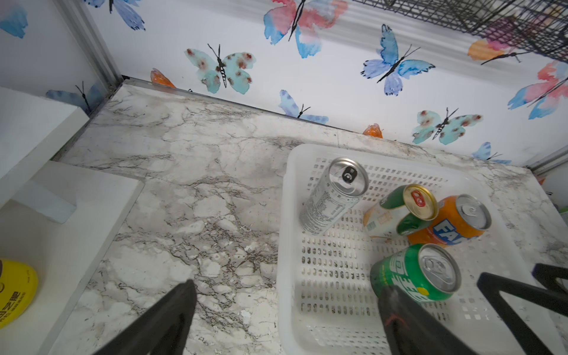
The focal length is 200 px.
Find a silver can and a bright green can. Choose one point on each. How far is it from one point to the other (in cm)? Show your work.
Silver can: pixel (342, 186), depth ≈ 23.5 cm
Bright green can: pixel (423, 269), depth ≈ 23.7 cm
Gap across the image ≈ 13.4 cm
Depth gap = 23.7 - 23.5 = 0.2 cm
Total distance = √(gap across the image² + depth gap²) = √(13.4² + 0.2²) = 13.4 cm
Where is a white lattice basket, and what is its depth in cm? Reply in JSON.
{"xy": [328, 312], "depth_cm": 29.5}
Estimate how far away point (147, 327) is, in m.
0.068
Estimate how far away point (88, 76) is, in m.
0.434
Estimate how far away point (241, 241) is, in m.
0.329
